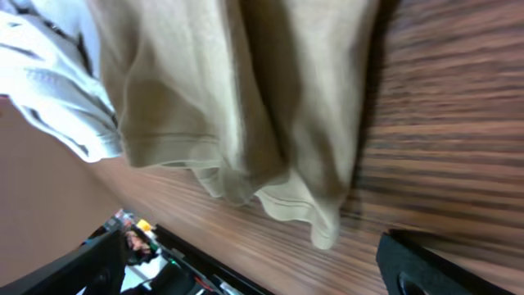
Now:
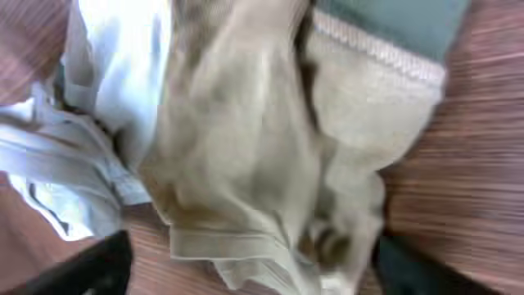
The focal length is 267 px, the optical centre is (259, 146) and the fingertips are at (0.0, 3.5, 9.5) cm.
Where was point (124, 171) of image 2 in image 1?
[91, 80]
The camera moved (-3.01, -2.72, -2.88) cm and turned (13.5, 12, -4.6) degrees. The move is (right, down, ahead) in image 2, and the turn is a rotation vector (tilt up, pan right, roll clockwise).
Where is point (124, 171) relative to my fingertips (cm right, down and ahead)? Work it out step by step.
Same point in image 1: (91, 80)
Lens distortion: small
With the camera's turn undone = (91, 80) rotated by (-13.5, -12, 4.6) degrees = (13, 121)
Parallax in x = 13 - 124 = -111 px
Pixels from centre = 13 - 259 = -246 px
Depth = (focal length * move right - pixels from centre * move ahead) / parallax = (267 * (-3.01) - (-246) * (-2.88)) / (-111) = (-803.67 - 708.48) / (-111) = -1512.15 / (-111) = 13.6 cm
Right of the camera = (x - centre x) * depth / focal length = (124 - 259) * 13.6 / 267 = -6.9 cm
Down from the camera = (y - centre y) * depth / focal length = (171 - 146) * 13.6 / 267 = 1.3 cm
From the fingertips = (right, down, depth) - fingertips = (-6.9, 1.3, 13.6) - (0.0, 3.5, 9.5) = (-6.9, -2.2, 4.1) cm
Between the fingers? no
